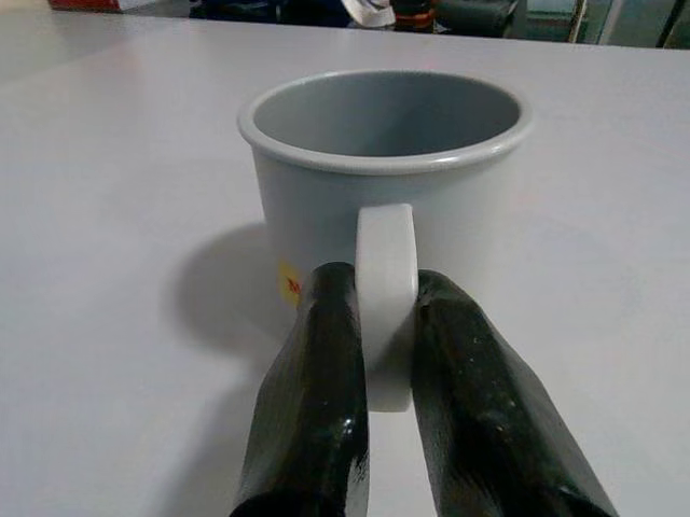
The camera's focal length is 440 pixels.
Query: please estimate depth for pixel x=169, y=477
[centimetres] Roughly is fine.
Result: 11 centimetres
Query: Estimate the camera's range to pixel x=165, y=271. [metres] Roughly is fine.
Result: 0.18 metres
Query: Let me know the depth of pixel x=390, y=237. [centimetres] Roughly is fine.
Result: 9 centimetres
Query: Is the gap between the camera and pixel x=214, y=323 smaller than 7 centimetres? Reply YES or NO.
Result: NO
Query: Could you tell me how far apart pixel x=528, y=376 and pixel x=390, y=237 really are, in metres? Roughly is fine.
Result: 0.04 metres
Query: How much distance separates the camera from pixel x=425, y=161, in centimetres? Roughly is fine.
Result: 10 centimetres
